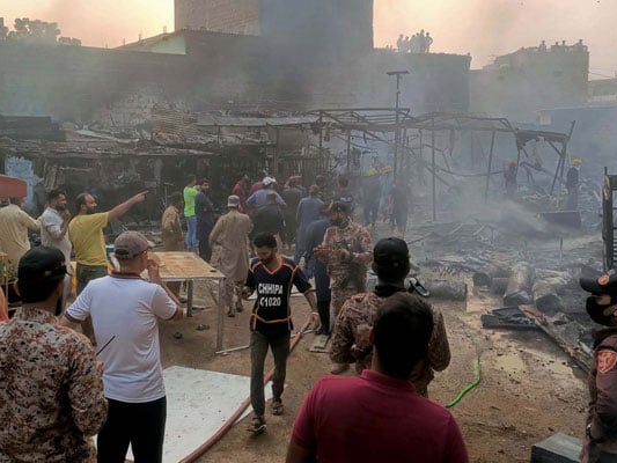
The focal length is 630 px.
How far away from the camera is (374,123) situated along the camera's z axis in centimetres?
1846

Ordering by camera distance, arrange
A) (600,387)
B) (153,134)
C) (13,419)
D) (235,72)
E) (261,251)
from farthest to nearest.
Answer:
(235,72)
(153,134)
(261,251)
(600,387)
(13,419)

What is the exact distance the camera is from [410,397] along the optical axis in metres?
2.03

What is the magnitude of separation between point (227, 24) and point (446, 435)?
3581cm

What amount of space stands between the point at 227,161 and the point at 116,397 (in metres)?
16.4

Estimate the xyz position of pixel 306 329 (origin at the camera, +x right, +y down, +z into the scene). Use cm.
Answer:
(-3, 130, 843)

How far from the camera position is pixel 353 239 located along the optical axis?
715 cm

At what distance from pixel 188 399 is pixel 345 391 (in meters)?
4.47

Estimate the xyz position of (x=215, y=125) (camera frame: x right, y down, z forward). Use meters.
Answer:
(-3.07, -3.50, 20.85)

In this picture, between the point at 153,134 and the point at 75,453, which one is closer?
the point at 75,453

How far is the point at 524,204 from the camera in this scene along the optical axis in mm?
21450

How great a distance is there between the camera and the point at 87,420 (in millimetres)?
2608

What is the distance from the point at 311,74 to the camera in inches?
1320

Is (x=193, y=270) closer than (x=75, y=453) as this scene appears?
No

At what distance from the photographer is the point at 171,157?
18.2 m

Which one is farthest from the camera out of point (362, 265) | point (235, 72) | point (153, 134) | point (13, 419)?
point (235, 72)

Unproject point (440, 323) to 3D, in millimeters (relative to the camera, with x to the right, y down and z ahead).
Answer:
(707, 495, 3455)

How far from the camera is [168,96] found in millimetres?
28309

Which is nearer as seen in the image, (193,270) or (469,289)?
(193,270)

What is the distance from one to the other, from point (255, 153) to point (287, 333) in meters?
14.8

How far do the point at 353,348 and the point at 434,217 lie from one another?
645 inches

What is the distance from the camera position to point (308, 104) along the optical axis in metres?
32.8

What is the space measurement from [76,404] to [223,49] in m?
29.4
